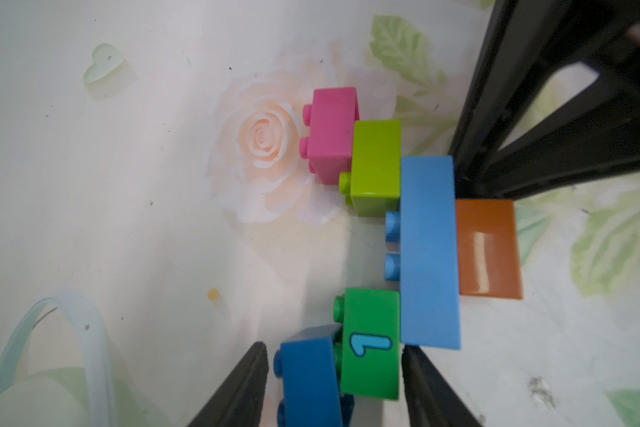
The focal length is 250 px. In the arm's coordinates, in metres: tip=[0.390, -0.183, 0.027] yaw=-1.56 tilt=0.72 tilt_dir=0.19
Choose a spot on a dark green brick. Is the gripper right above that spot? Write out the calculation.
Dark green brick: pixel (370, 342)
Spot straight below the gripper: (337, 356)
Gap right in the picture ≈ 0.013 m
Gap up in the picture ≈ 0.007 m
Picture right, in the arm's axes = (cos(yaw), sin(yaw)) = (cos(-1.56), sin(-1.56)) = (0.011, -1.000)
Picture up, in the arm's axes = (-sin(yaw), cos(yaw)) = (1.000, 0.011)
Move = gap right × picture right + gap up × picture up = 0.013 × (0.011, -1.000) + 0.007 × (1.000, 0.011) = (0.007, -0.013) m
New position = tip + move = (0.390, -0.183) + (0.007, -0.013) = (0.397, -0.196) m
Length of the move = √(0.007² + (-0.013)²) = 0.015 m
Lined up (within 0.02 m)? 0.015 < 0.02, so yes
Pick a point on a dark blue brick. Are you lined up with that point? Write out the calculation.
Dark blue brick: pixel (310, 386)
Spot straight below the gripper: (337, 356)
Gap right in the picture ≈ -0.008 m
Gap up in the picture ≈ -0.007 m
Picture right, in the arm's axes = (cos(yaw), sin(yaw)) = (cos(-1.56), sin(-1.56)) = (0.011, -1.000)
Picture up, in the arm's axes = (-sin(yaw), cos(yaw)) = (1.000, 0.011)
Move = gap right × picture right + gap up × picture up = -0.008 × (0.011, -1.000) + (-0.007) × (1.000, 0.011) = (-0.007, 0.008) m
New position = tip + move = (0.390, -0.183) + (-0.007, 0.008) = (0.383, -0.175) m
Length of the move = √((-0.007)² + 0.008²) = 0.011 m
Lined up (within 0.02 m)? 0.011 < 0.02, so yes
